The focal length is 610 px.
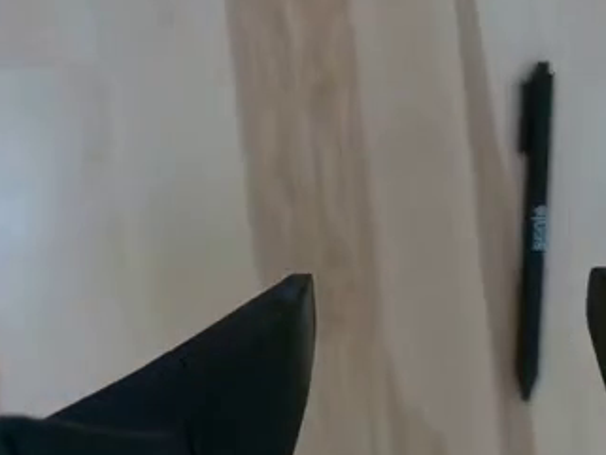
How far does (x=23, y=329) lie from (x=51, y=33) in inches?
3.87

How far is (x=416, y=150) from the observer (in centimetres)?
23.6

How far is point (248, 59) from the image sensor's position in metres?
0.22

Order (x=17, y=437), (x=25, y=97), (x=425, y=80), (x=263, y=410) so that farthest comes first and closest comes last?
(x=425, y=80)
(x=25, y=97)
(x=263, y=410)
(x=17, y=437)

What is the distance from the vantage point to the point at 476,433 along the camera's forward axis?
0.812 feet

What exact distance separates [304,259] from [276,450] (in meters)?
0.15

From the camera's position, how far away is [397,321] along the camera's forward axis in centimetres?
23.9

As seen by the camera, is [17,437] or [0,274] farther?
[0,274]

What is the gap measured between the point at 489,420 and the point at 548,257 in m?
0.07

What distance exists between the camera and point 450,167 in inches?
9.40

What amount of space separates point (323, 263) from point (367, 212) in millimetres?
25

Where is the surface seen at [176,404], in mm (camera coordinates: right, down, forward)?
(-12, 18, 65)

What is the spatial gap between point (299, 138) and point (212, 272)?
58mm

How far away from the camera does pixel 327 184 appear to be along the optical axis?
231mm

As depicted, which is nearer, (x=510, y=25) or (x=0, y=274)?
(x=0, y=274)

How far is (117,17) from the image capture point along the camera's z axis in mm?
216

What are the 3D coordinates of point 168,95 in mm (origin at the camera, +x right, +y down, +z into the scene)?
(-46, -46, 220)

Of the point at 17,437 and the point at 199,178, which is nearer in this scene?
the point at 17,437

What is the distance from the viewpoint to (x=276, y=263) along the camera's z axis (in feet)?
0.75

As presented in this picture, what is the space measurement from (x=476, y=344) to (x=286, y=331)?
17.7cm

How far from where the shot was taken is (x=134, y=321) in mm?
223

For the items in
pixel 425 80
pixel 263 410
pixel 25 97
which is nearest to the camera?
pixel 263 410

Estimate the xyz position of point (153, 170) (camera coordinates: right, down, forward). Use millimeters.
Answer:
(-50, -20, 221)
